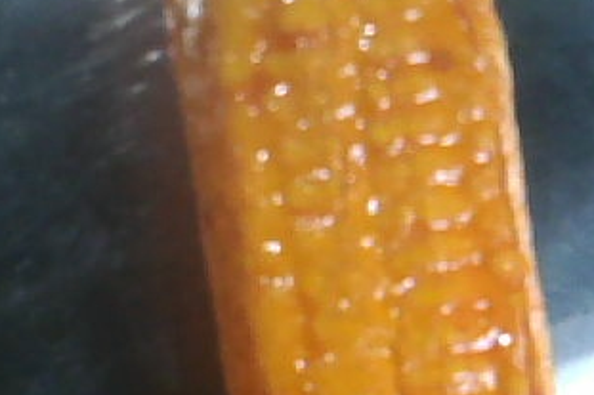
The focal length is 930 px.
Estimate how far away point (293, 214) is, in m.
0.09
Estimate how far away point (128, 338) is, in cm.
13.0
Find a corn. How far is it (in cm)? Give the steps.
Pixel: (342, 65)
Edges: (224, 352), (540, 301)
Size in the image = √((540 − 224)² + (352 − 301)²) = 320 px
Real size ≈ 3.3 cm
Distance = focal length × real size ÷ size in the image = 930 × 3.3 ÷ 320 = 9.6 cm
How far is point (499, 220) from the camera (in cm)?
9.5
